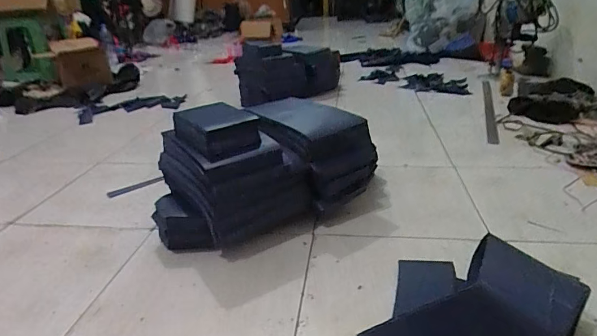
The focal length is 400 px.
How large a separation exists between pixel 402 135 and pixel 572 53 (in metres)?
1.126

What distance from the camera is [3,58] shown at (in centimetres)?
228.0

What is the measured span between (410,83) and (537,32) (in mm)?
679

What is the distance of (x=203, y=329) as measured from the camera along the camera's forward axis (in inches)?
27.69

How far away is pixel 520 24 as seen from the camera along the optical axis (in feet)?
6.827

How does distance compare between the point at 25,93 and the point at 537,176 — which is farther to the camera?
the point at 25,93

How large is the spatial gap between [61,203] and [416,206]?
0.994 metres

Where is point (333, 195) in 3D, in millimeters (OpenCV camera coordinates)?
(84, 66, 970)

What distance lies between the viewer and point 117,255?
2.981ft

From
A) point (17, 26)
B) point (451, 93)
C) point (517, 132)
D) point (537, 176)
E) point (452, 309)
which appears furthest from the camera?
point (17, 26)

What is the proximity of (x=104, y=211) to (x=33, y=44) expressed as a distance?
1696 millimetres

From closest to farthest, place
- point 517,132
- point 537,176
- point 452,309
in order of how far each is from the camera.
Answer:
point 452,309
point 537,176
point 517,132

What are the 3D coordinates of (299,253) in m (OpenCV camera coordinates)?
(0.003, 0.185, 0.877)

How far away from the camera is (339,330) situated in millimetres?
676

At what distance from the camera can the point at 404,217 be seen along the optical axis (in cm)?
98.7

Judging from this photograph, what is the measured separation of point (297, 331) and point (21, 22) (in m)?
2.399

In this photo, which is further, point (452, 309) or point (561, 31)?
point (561, 31)

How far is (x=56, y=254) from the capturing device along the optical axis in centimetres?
92.8

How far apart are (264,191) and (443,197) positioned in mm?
481

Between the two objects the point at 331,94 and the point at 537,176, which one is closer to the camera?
the point at 537,176

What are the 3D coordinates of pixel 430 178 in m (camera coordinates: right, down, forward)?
(0.381, 0.030, 1.165)

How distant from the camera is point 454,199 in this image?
1.033 meters

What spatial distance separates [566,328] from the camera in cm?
57.2
